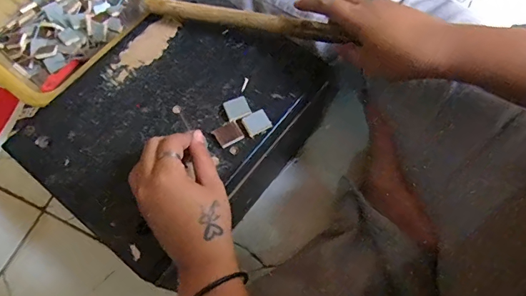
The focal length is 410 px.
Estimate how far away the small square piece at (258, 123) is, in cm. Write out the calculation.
Edges: (245, 129), (268, 117)
Actual span ≈ 2.6 cm
Apparent span = √((268 − 245)² + (129 − 117)²) = 26 px
Depth = focal length × actual span / apparent span = 410 × 2.6 / 26 = 41.0 cm
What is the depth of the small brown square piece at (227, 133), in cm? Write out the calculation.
Edges: (217, 141), (240, 127)
Actual span ≈ 2.6 cm
Apparent span = √((240 − 217)² + (141 − 127)²) = 27 px
Depth = focal length × actual span / apparent span = 410 × 2.6 / 27 = 39.5 cm
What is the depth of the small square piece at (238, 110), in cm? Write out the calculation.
Edges: (225, 113), (248, 104)
Actual span ≈ 2.4 cm
Apparent span = √((248 − 225)² + (113 − 104)²) = 25 px
Depth = focal length × actual span / apparent span = 410 × 2.4 / 25 = 39.4 cm
